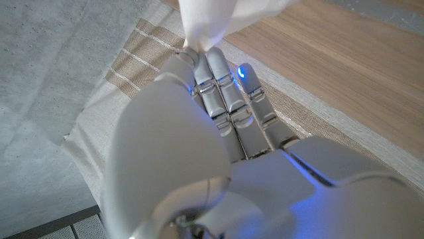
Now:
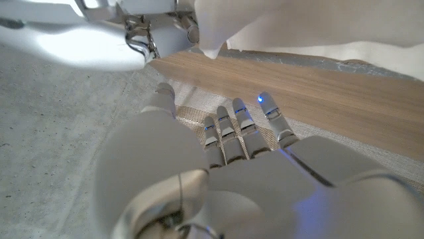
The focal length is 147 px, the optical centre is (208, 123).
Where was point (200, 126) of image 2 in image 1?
[172, 50]
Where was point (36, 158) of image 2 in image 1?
out of view
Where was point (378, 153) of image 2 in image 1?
[292, 86]
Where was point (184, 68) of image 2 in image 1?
out of view
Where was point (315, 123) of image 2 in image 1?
[258, 56]
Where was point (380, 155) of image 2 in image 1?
[292, 87]
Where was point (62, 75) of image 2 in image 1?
out of view
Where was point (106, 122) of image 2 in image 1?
[74, 18]
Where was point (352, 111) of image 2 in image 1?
[273, 34]
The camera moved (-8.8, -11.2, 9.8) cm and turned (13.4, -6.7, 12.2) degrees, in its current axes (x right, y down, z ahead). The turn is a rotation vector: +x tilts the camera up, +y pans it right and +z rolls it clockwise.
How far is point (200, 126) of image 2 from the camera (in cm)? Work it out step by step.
In image 1: (172, 50)
Lens distortion: small, but non-square pixels can throw off triangulation
Estimated depth ≈ 57.8 cm
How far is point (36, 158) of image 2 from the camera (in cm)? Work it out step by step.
In image 1: out of view, so can't triangulate
Estimated depth ≈ 47.1 cm
